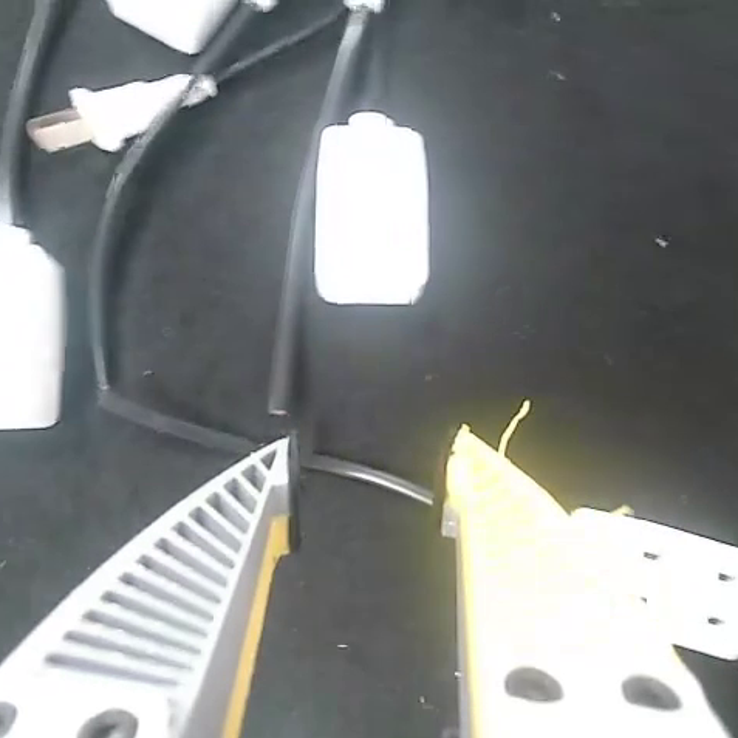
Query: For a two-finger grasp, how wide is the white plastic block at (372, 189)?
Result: 1.3 in
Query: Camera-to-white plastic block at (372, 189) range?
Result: 8.3 in
